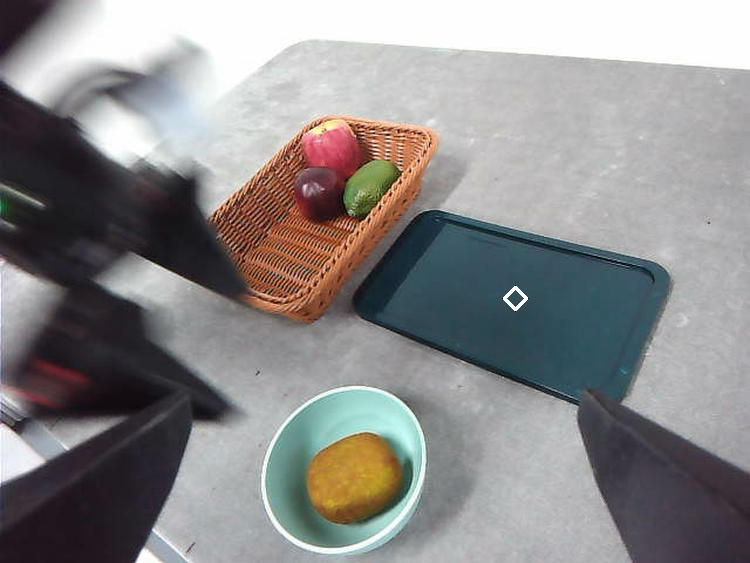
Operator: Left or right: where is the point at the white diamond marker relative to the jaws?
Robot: right
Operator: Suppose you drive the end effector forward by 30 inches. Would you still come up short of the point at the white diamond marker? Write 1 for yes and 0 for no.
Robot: 0
